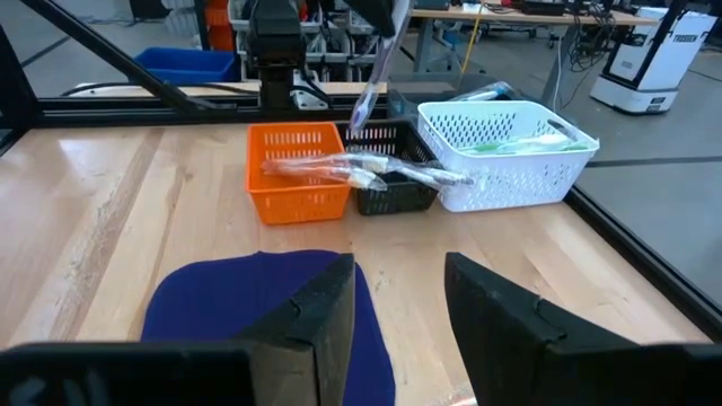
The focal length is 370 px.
- est. distance the white basket at (527, 179) to the orange basket at (295, 199): 27.1 cm
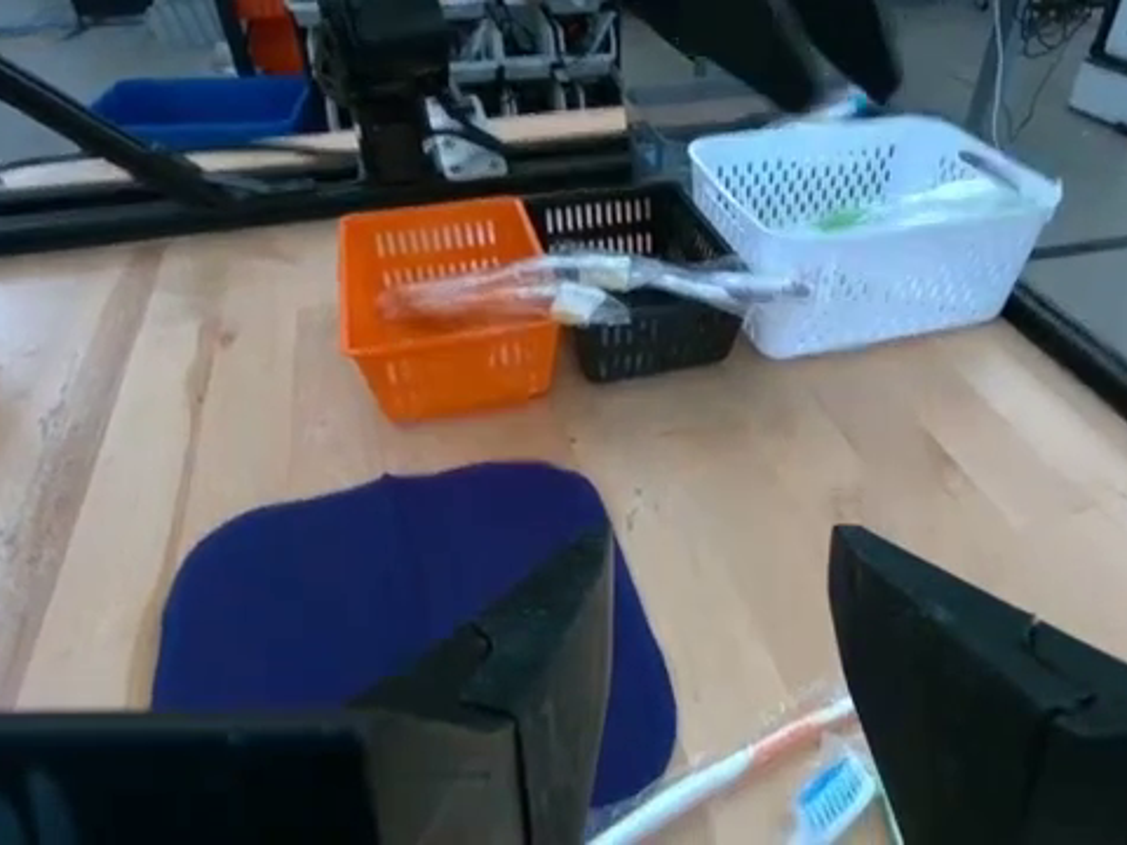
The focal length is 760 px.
- est. distance the orange basket at (461, 364) to the white basket at (914, 280): 26.0 cm
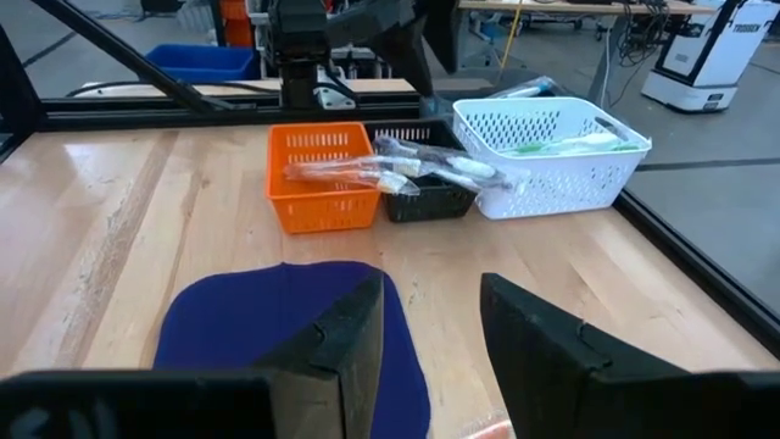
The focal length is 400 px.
- est. distance the black basket at (443, 201) to the white basket at (569, 183): 14.2 cm
